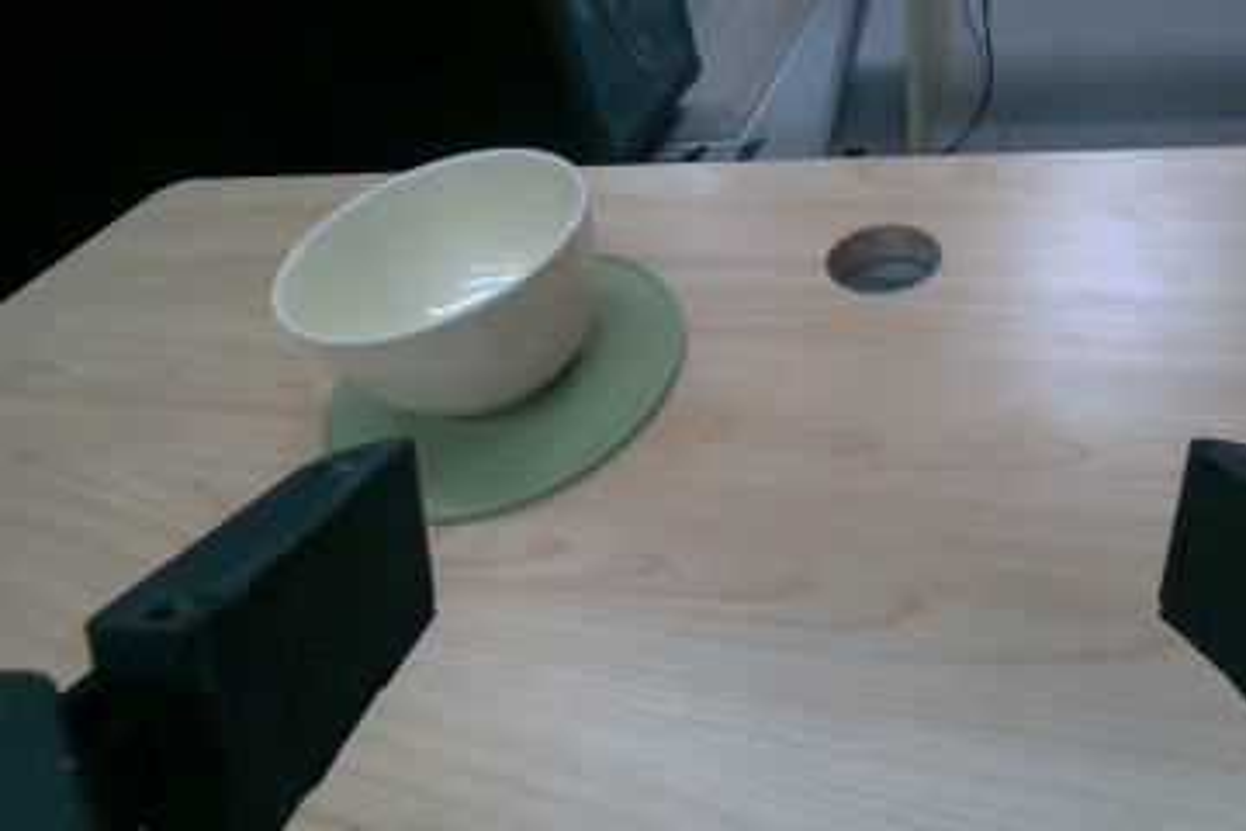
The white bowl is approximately 11.9 cm in width.
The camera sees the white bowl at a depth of 34.0 cm.
